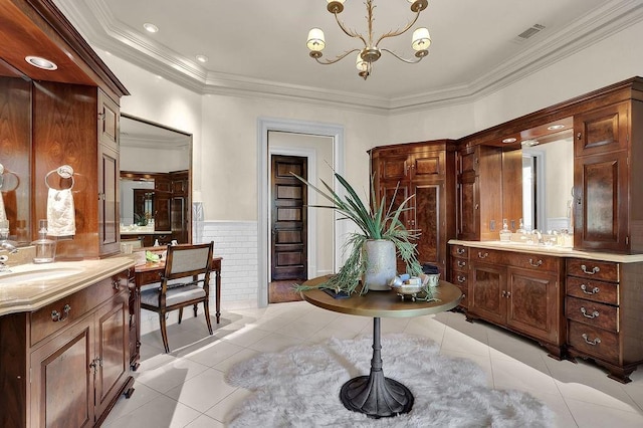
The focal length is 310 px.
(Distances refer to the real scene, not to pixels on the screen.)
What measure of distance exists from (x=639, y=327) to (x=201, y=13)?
4430 mm

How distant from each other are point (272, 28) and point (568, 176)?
3.26 m

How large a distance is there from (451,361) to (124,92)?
11.2 ft

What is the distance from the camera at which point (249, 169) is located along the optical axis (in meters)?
4.14

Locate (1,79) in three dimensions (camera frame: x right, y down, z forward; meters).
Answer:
(-1.95, -0.82, 1.87)

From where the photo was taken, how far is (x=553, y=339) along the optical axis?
2.63 metres

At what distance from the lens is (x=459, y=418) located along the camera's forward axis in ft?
5.74

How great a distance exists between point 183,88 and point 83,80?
1.83 meters

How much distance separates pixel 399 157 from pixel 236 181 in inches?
88.0

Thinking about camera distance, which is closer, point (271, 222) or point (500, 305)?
point (500, 305)

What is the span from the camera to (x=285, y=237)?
231 inches

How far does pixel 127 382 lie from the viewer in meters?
2.09

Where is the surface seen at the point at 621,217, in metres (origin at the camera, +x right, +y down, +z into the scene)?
(2.29, 0.03, 2.34)

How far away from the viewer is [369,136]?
186 inches

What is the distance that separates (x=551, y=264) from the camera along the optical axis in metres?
2.68

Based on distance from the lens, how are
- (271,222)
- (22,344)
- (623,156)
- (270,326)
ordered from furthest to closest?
(271,222) > (270,326) > (623,156) > (22,344)

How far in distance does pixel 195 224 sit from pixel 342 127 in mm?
2474

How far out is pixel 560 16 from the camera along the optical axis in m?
2.78

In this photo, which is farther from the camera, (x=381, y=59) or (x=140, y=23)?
(x=381, y=59)

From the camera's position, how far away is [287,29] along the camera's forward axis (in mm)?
3043

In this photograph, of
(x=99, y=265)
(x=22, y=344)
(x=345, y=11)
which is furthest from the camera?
(x=345, y=11)

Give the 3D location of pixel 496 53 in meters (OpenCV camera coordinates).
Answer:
(1.96, -1.79, 3.43)

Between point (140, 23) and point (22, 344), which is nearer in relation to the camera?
point (22, 344)
